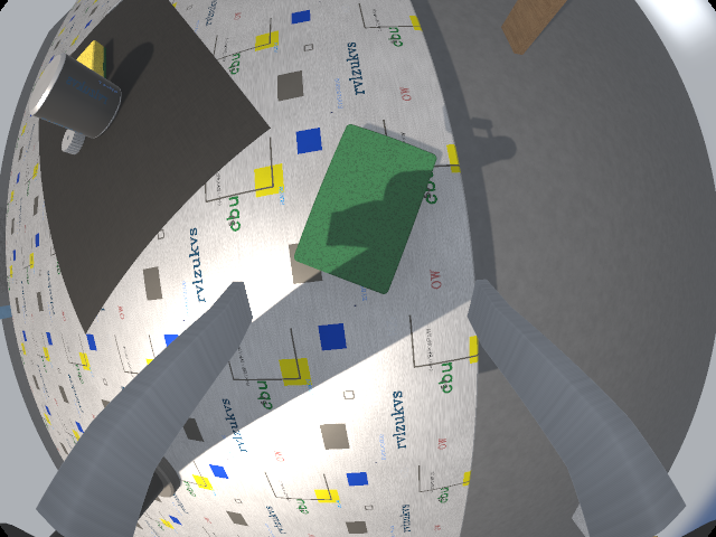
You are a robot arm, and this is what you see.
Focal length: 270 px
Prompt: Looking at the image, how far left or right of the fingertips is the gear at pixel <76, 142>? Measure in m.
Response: Left 0.370 metres

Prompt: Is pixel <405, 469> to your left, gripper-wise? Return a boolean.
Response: False

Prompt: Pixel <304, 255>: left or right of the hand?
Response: Left

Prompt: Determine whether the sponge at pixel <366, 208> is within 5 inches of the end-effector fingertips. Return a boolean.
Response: True

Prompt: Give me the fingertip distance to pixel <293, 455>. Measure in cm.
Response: 21.1 centimetres

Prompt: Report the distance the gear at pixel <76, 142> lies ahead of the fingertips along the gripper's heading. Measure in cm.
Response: 16.0 centimetres

